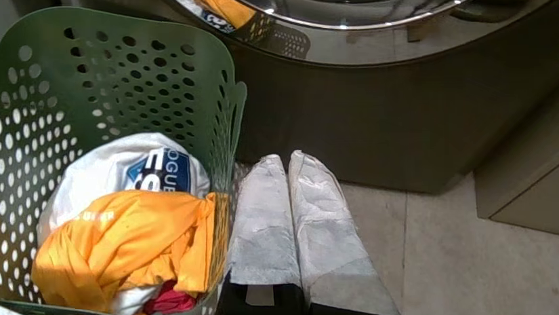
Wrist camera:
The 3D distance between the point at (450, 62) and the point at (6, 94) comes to 55.1 cm.
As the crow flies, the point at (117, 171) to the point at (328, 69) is 34.8 cm.
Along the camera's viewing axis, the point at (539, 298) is 78.6 cm out.
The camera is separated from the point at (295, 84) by 61.5 cm.
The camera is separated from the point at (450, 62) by 54.8 cm.
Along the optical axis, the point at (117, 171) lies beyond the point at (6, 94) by 12.3 cm.
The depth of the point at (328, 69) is 58.0 cm.
